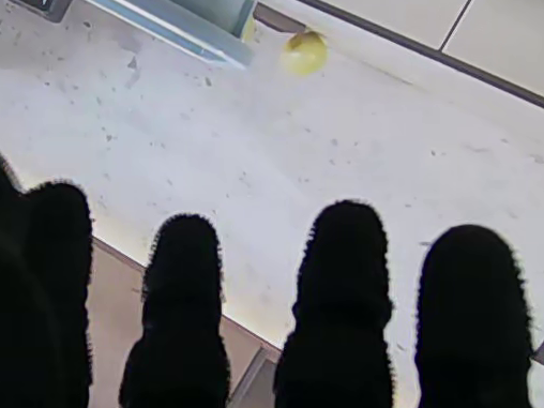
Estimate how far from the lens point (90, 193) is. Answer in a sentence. The distance from the camera to point (90, 193) is 26 inches.
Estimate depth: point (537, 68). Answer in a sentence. In this image, the depth of point (537, 68) is roughly 22 inches.
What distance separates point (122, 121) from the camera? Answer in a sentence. The camera is separated from point (122, 121) by 25 inches.
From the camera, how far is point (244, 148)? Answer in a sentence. The camera sees point (244, 148) at a depth of 24 inches.
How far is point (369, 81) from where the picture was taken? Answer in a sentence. Point (369, 81) lies at roughly 23 inches from the camera.
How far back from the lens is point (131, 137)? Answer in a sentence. Point (131, 137) is at a depth of 25 inches.
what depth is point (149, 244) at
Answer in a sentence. From the lens, point (149, 244) is about 26 inches away.
